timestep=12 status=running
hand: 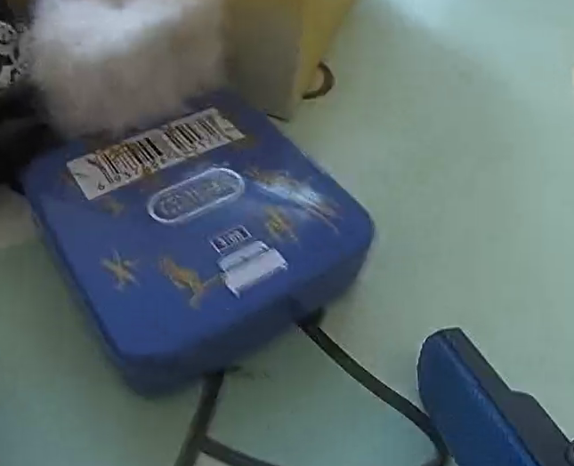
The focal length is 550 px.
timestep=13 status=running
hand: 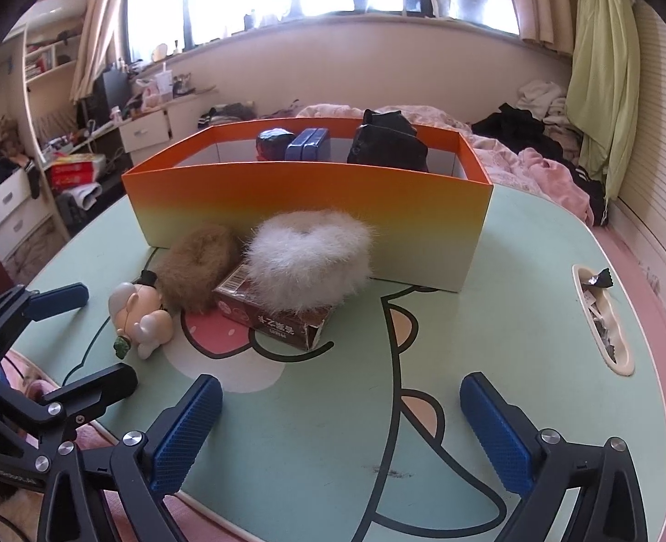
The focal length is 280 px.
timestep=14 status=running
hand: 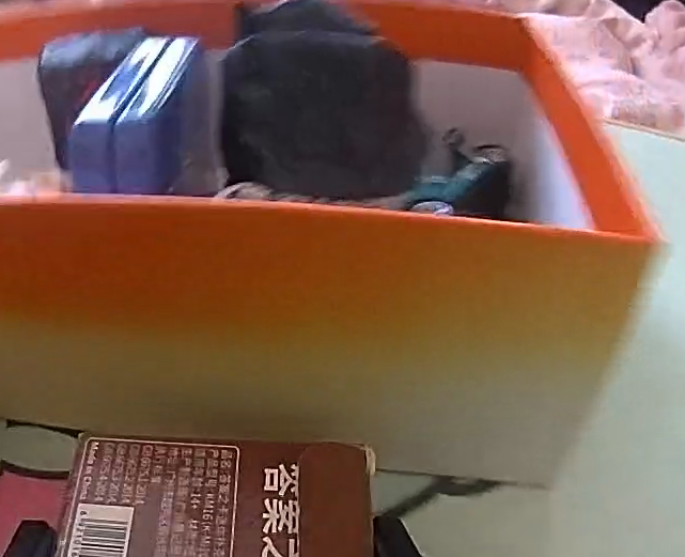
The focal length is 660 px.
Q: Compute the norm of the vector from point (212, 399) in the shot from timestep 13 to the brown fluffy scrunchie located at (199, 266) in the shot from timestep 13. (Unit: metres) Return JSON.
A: {"estimate_m": 0.077}
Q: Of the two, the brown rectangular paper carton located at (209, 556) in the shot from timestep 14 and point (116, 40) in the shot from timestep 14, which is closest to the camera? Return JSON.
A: {"estimate": "brown rectangular paper carton located at (209, 556) in the shot from timestep 14"}
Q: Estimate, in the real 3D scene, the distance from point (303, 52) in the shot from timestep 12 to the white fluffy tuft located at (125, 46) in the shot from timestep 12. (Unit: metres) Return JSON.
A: {"estimate_m": 0.066}
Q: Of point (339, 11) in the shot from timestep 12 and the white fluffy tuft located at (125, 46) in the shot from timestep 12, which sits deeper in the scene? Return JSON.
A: {"estimate": "point (339, 11) in the shot from timestep 12"}
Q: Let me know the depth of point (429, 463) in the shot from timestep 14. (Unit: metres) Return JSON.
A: {"estimate_m": 0.154}
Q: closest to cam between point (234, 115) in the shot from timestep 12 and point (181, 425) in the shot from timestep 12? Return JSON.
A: {"estimate": "point (181, 425) in the shot from timestep 12"}
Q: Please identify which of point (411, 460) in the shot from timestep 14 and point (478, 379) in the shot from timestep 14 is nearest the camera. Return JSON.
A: {"estimate": "point (478, 379) in the shot from timestep 14"}
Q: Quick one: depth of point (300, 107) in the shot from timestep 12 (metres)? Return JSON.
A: {"estimate_m": 0.195}
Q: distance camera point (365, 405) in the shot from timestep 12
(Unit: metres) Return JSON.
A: {"estimate_m": 0.125}
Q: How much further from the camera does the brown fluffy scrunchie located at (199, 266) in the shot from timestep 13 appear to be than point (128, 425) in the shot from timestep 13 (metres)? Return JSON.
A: {"estimate_m": 0.050}
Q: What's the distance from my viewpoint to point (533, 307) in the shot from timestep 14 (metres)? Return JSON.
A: {"estimate_m": 0.117}
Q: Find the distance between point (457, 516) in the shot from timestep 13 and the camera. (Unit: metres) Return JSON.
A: {"estimate_m": 0.067}
